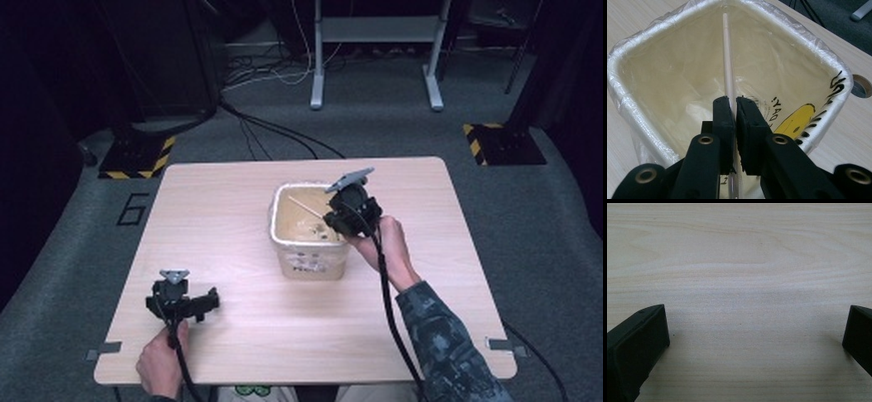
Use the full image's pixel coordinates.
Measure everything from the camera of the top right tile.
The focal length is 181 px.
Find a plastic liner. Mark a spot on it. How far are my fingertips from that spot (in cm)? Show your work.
Where the fingertips would meet: pixel (730, 109), depth ~ 11.2 cm
Plastic liner: pixel (619, 95), depth ~ 12.9 cm
Forward = object depth - fingertip depth = 12.9 - 11.2 = 1.7 cm
Right of the fingertips ~ -7.9 cm
Down from the fingertips ~ -0.9 cm
Distance = sqrt(forward**2 + right**2 + down**2) = sqrt(1.7**2 + (-7.9)**2 + (-0.9)**2) = 8.1 cm
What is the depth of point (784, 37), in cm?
17.8
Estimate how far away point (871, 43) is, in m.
1.259
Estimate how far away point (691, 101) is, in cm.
28.0
